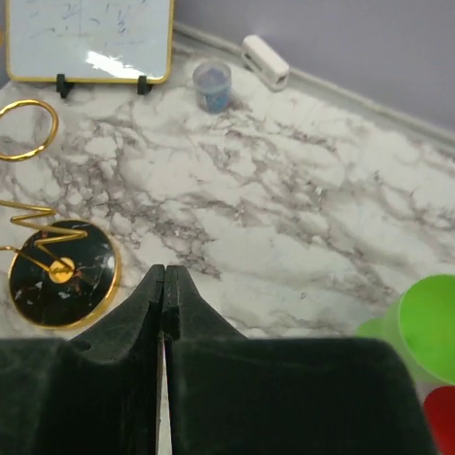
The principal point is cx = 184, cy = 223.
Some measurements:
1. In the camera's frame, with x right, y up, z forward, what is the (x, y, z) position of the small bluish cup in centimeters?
(4.2, 22.1, 57.4)
